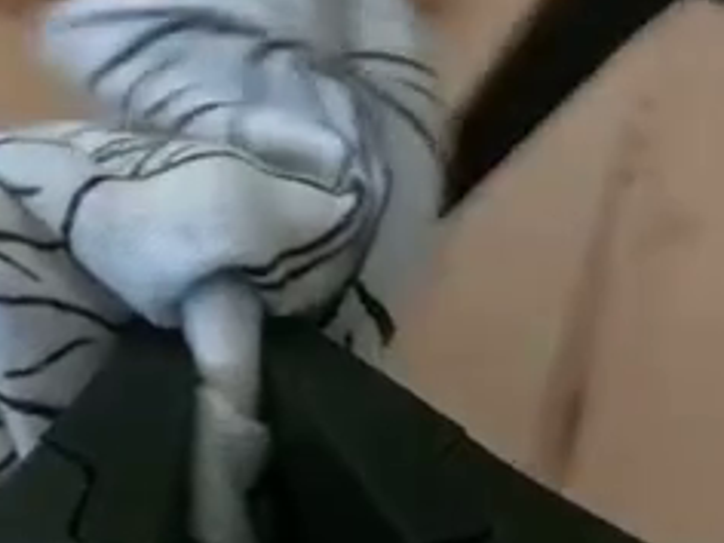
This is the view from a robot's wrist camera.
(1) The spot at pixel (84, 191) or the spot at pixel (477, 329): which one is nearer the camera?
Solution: the spot at pixel (84, 191)
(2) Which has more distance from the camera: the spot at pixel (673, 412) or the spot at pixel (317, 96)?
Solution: the spot at pixel (673, 412)
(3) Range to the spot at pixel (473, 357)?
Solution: 287 millimeters
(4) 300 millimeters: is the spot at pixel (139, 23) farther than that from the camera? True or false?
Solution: false
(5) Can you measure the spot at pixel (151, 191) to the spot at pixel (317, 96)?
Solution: 34 millimeters
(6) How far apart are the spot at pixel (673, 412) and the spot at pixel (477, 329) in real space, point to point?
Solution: 55 millimeters
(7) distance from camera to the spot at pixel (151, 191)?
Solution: 112 millimeters
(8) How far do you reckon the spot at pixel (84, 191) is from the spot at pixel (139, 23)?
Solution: 41 millimeters
